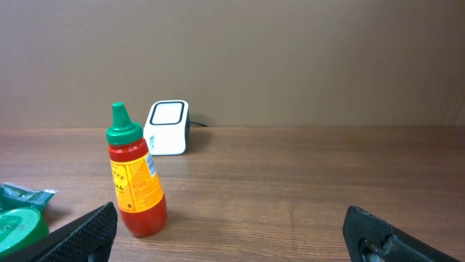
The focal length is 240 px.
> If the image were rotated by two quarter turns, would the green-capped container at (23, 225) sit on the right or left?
right
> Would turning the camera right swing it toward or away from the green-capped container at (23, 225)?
away from
